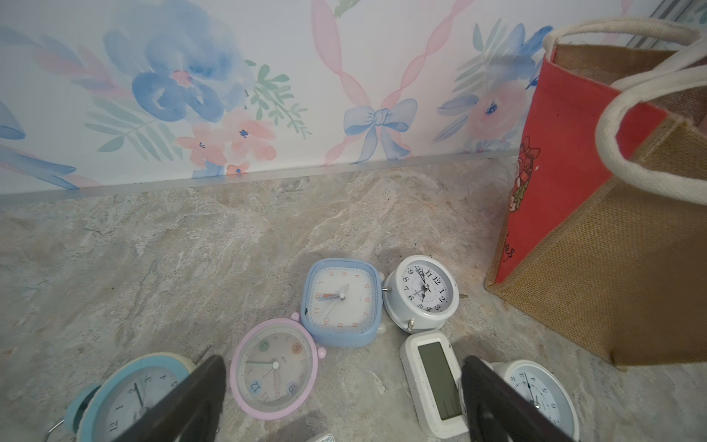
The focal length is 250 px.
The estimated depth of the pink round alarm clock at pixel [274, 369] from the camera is 0.247 m.
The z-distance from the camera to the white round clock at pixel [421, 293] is 0.304 m.
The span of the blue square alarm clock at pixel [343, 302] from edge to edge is 0.089 m.
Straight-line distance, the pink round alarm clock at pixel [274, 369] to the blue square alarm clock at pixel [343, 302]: 0.092 m.
